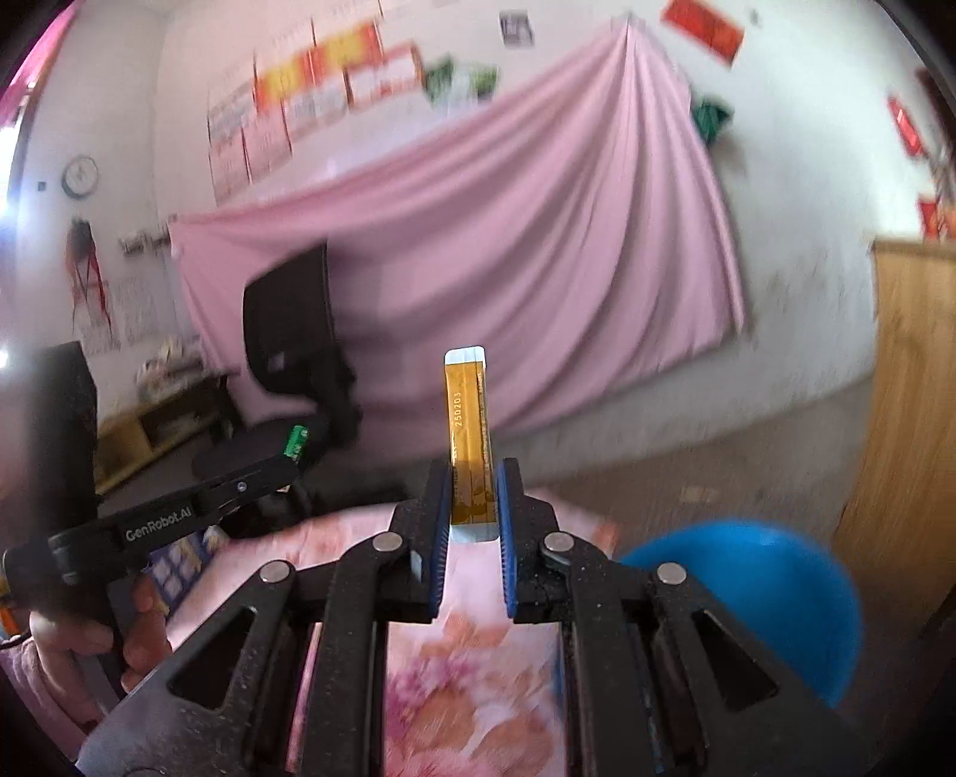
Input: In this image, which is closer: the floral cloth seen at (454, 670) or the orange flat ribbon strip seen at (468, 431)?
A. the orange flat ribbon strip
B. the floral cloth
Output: A. the orange flat ribbon strip
